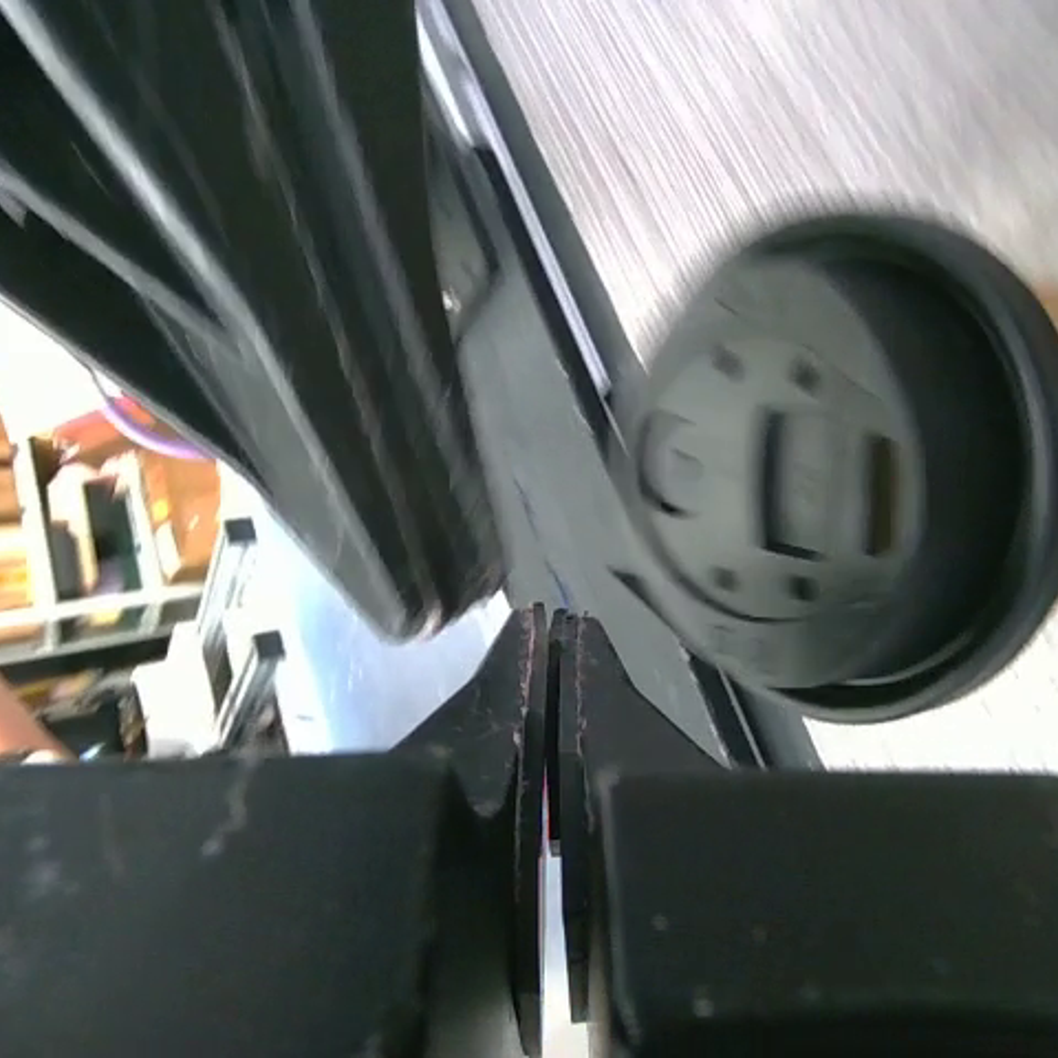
Q: How wide is the black lid where the fingers would close on it?
1) 77 millimeters
2) 39 millimeters
A: 1)
